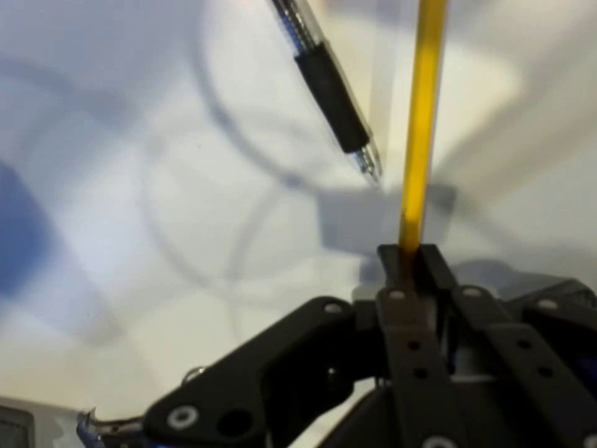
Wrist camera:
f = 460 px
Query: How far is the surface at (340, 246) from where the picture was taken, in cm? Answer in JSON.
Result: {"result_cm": 19.7}
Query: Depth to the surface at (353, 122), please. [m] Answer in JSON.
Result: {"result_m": 0.161}
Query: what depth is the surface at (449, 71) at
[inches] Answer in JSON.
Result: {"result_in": 6.2}
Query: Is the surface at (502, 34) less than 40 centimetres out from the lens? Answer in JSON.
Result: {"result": true}
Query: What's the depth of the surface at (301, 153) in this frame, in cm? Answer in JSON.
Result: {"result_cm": 17.6}
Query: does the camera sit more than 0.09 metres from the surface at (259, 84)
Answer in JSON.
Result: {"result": true}
